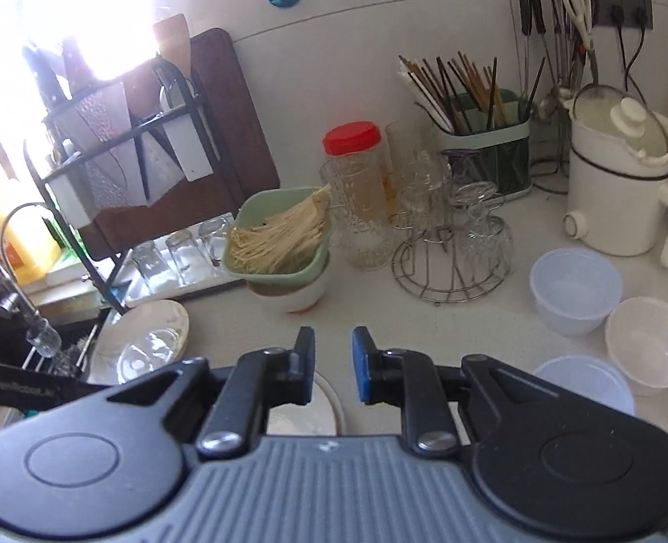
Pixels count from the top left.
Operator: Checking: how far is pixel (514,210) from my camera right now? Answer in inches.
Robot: 21.9 inches
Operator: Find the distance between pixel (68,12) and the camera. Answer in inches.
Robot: 16.0 inches
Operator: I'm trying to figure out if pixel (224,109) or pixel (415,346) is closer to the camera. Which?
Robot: Pixel (415,346)
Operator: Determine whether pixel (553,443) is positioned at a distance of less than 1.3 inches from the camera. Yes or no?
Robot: No
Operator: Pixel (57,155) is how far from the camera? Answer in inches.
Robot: 16.3 inches
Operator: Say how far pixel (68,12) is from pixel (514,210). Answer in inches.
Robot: 34.9 inches
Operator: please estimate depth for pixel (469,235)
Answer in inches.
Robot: 16.2 inches
